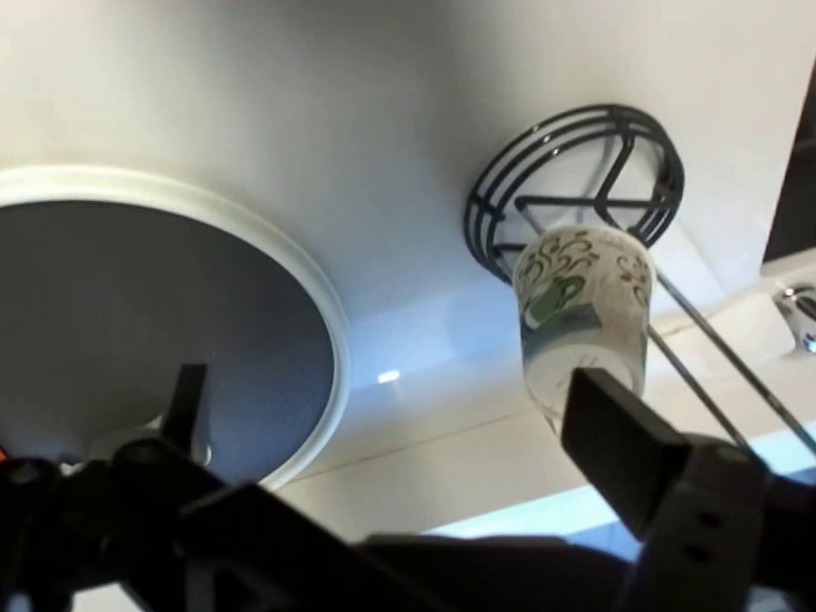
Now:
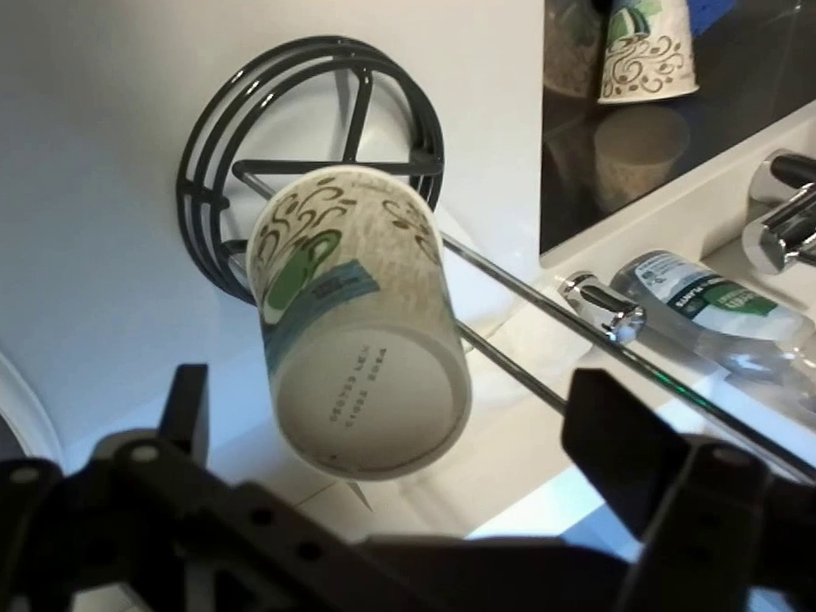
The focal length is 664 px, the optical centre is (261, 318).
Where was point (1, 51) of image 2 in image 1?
[384, 119]
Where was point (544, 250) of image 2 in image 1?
[771, 259]
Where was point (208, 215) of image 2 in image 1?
[488, 223]
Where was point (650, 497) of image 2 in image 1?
on the gripper
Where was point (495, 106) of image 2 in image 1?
[743, 153]
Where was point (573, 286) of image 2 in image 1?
[791, 295]
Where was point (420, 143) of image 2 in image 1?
[665, 179]
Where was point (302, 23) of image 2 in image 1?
[589, 98]
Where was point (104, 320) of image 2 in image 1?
[400, 278]
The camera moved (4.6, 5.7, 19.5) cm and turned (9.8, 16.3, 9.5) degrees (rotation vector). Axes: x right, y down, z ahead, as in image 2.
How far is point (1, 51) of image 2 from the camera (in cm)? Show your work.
Same point in image 1: (384, 119)
Lens distortion: small
With the camera's turn undone = (384, 119) rotated by (-9.8, -16.3, -9.5) degrees = (169, 238)
Shift in y = 238 − 51 = 187 px
Pixels from centre = 238 − 318 = -80 px
Depth = (focal length × move down − pixels from centre × move ahead) ÷ shift = (664 × 5.7 − (-80) × 19.5) ÷ 187 = (3784.8 − (-1560)) ÷ 187 = 5344.8 ÷ 187 = 28.6 cm
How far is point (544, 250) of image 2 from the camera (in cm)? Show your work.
Same point in image 1: (771, 259)
Lens distortion: small
With the camera's turn undone = (771, 259) rotated by (-9.8, -16.3, -9.5) degrees = (512, 317)
Shift in y = 317 − 250 = 67 px
Pixels from centre = 317 − 318 = -1 px
Depth = (focal length × move down − pixels from centre × move ahead) ÷ shift = (664 × 5.7 − (-1) × 19.5) ÷ 67 = (3784.8 − (-19.5)) ÷ 67 = 3804.3 ÷ 67 = 56.8 cm
